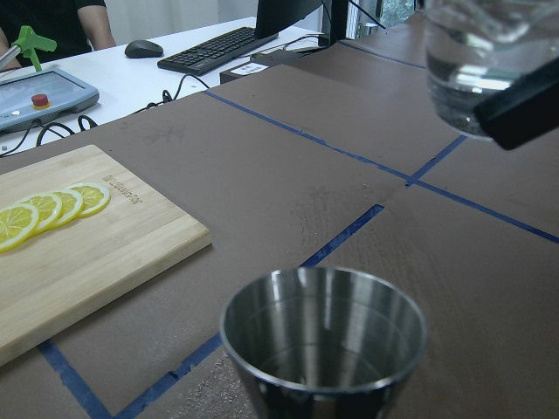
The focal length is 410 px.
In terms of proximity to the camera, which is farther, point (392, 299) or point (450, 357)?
point (450, 357)

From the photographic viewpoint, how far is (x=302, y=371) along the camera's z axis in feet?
0.412

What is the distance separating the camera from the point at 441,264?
373 mm

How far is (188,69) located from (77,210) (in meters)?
0.767

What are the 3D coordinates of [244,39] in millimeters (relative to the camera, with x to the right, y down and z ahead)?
(-111, -533, 1257)

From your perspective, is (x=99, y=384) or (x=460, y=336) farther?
(x=460, y=336)

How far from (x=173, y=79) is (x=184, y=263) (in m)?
0.780

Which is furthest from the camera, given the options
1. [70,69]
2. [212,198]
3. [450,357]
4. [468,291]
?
[70,69]

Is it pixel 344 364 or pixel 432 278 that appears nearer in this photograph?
pixel 344 364

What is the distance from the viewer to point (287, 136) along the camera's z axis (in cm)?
57.2

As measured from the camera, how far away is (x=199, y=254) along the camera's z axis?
0.378 m

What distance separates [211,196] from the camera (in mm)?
452

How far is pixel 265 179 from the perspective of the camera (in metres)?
0.483

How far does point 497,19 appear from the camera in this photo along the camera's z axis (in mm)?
88

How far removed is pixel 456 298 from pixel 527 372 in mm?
74

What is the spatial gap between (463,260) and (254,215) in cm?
20.7

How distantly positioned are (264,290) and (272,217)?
306mm

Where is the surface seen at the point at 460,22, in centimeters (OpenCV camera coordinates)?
(4.2, -4.4, 9.3)

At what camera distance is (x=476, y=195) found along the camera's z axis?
0.463 m

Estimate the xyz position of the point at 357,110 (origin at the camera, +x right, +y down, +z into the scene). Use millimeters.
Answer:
(124, -162, 649)

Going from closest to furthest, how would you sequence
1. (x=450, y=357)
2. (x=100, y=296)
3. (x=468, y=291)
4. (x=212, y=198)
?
(x=450, y=357) < (x=100, y=296) < (x=468, y=291) < (x=212, y=198)

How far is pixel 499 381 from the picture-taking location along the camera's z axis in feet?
0.924

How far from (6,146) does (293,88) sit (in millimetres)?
534
